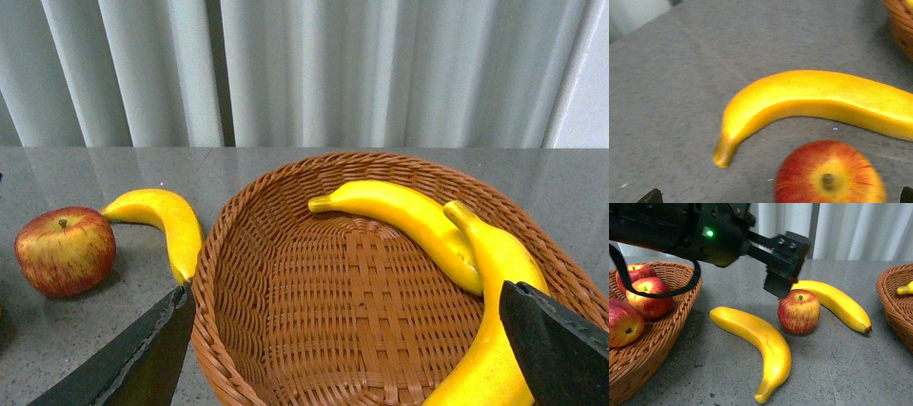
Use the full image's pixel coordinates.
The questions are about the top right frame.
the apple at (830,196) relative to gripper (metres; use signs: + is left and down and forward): [-0.037, 0.043, 0.045]
